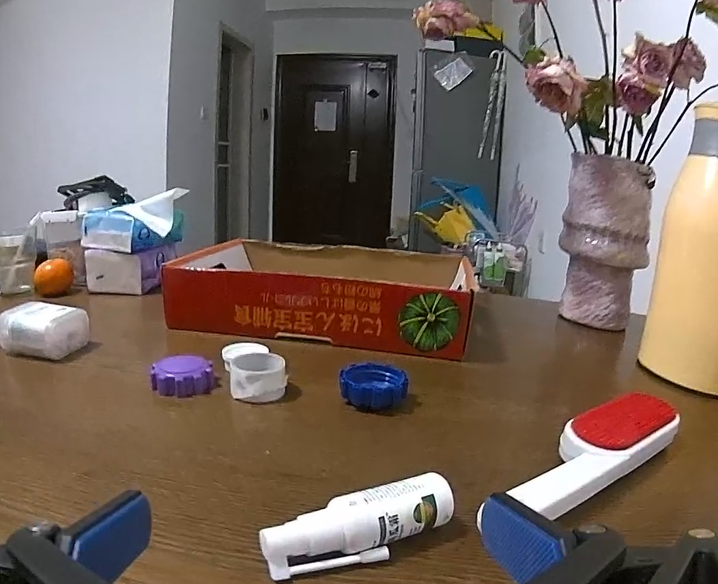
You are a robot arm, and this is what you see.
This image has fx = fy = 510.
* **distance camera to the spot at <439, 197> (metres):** 3.05
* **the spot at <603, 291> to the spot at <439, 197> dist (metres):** 2.48
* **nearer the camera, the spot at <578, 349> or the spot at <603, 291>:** spot at <578, 349>
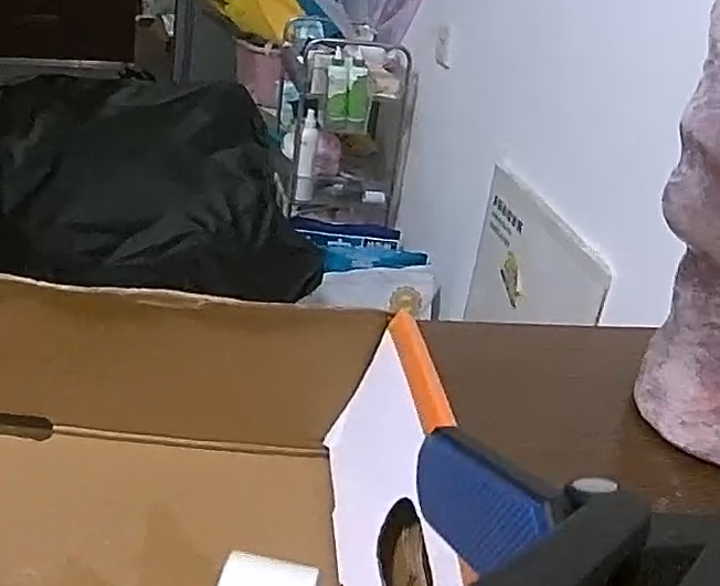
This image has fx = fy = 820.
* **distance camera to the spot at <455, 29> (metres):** 1.58
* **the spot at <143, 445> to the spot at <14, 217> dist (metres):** 1.01
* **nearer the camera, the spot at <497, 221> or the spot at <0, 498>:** spot at <0, 498>
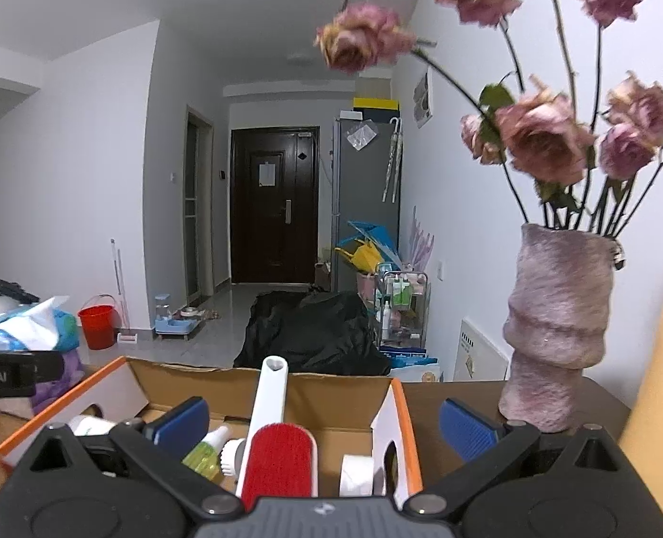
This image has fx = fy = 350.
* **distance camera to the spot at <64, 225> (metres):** 2.34
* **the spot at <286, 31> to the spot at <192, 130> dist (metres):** 1.46
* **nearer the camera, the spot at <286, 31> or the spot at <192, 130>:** spot at <286, 31>
